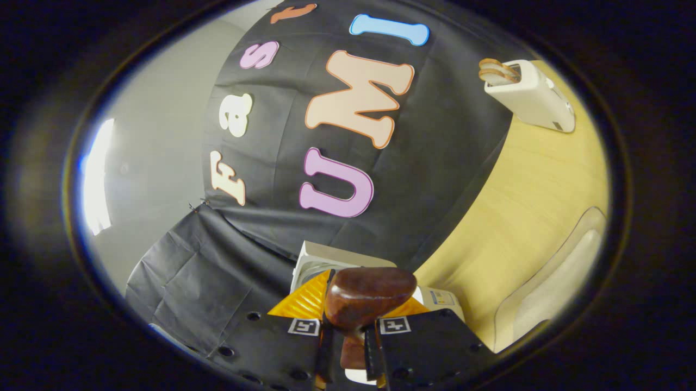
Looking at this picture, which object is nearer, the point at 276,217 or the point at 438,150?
the point at 438,150

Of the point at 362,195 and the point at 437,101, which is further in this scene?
the point at 362,195

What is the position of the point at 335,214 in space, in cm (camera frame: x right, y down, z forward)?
(-4.5, 6.1, 66.1)

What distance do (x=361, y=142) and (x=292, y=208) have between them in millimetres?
401

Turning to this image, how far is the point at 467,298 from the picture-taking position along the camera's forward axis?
27.9 centimetres

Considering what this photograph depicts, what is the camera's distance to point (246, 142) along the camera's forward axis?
601 millimetres

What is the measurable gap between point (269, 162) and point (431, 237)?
0.727 metres

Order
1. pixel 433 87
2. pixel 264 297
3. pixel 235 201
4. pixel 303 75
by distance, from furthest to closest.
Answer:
pixel 235 201, pixel 264 297, pixel 303 75, pixel 433 87

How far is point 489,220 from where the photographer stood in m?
0.348

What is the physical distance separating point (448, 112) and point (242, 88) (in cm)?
82.6

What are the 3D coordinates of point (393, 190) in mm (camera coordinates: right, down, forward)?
(158, -39, 580)

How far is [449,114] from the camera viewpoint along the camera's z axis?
408 mm

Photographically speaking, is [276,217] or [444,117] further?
[276,217]

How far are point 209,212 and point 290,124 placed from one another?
79.6 cm

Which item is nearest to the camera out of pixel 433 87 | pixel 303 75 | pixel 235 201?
pixel 433 87

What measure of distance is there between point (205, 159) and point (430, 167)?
1.090 meters

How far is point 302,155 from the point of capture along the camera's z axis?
58.2cm

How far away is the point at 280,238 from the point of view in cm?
71.8

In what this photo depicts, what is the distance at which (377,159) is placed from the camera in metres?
0.545

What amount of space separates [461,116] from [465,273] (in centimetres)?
52.9

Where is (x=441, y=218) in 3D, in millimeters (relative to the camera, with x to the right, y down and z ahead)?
(355, 78, 583)

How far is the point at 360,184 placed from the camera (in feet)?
1.954

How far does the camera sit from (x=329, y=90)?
456 mm
